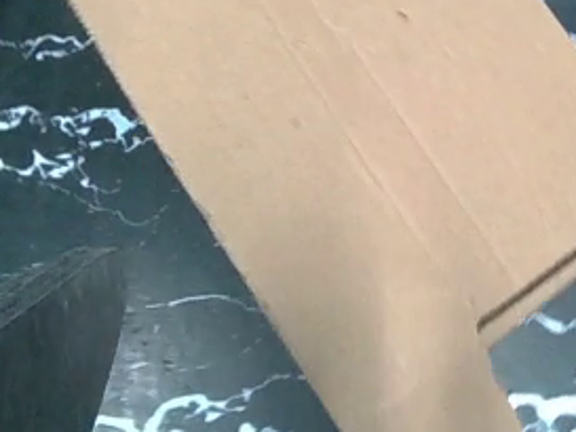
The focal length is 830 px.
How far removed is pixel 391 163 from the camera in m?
0.239

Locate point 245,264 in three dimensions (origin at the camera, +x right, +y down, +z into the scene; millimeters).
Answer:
(-11, 13, 223)

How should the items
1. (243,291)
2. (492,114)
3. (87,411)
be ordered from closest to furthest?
1. (87,411)
2. (492,114)
3. (243,291)

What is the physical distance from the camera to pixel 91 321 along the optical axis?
0.471ft

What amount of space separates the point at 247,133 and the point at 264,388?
0.500 ft

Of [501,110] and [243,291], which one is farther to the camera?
[243,291]

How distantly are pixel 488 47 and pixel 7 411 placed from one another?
0.194m

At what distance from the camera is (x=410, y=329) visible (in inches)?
8.90

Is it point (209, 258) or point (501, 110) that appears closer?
point (501, 110)

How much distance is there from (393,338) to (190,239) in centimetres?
16.3

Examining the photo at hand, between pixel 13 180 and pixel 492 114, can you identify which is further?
pixel 13 180

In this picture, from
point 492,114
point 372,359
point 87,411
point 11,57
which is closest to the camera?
point 87,411

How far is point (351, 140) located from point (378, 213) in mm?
23

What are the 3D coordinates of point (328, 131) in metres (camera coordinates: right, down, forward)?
(0.012, -0.024, 0.236)

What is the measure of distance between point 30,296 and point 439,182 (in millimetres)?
145

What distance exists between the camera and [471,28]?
259 millimetres

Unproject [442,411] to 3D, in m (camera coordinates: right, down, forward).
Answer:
(0.042, 0.053, 0.224)

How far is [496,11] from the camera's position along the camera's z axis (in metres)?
0.263

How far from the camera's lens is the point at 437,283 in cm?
23.0

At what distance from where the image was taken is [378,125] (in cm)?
24.1

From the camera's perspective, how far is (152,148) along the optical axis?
0.382m

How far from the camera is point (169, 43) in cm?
23.3

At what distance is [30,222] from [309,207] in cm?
18.9
